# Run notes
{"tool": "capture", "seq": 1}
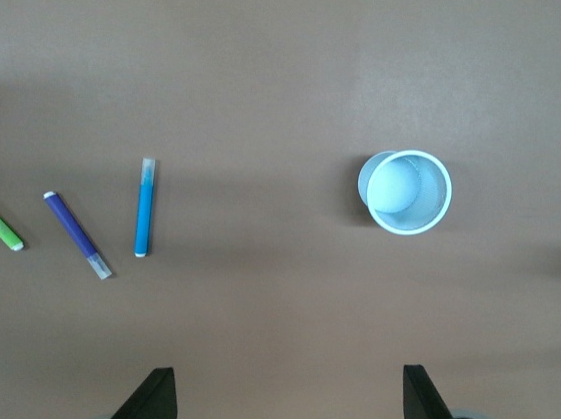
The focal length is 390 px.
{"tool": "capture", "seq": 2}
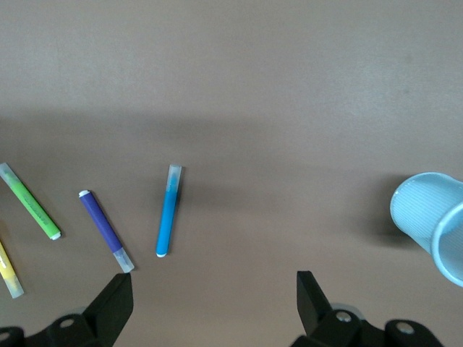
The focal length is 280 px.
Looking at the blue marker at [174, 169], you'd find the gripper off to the right in this shot.
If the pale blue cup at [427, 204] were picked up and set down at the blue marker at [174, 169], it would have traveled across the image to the left.
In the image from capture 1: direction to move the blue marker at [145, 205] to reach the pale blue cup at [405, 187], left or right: right
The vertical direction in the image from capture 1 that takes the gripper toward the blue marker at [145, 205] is up.
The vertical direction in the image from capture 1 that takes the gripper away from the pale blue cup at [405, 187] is down.
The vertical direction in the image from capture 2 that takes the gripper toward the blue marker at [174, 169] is up.
